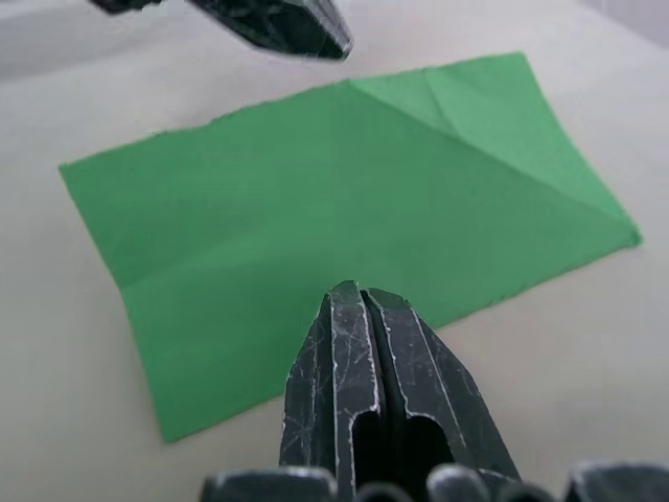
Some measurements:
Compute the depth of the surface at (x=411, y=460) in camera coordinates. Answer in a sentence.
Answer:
In this image, the depth of the surface at (x=411, y=460) is roughly 5.7 cm.
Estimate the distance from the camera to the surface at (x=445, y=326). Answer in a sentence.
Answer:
The z-distance from the camera to the surface at (x=445, y=326) is 11.3 cm.
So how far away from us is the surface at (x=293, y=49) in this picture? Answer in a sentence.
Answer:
Looking through the camera, the surface at (x=293, y=49) is about 13.5 cm away.
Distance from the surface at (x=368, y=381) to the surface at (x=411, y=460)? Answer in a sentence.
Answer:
The distance from the surface at (x=411, y=460) to the surface at (x=368, y=381) is 1.2 cm.
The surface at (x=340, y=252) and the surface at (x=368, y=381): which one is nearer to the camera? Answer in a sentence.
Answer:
Of the two, the surface at (x=340, y=252) and the surface at (x=368, y=381), the one nearest the camera is the surface at (x=368, y=381).
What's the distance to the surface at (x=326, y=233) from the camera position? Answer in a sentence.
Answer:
The camera is separated from the surface at (x=326, y=233) by 12.2 cm.
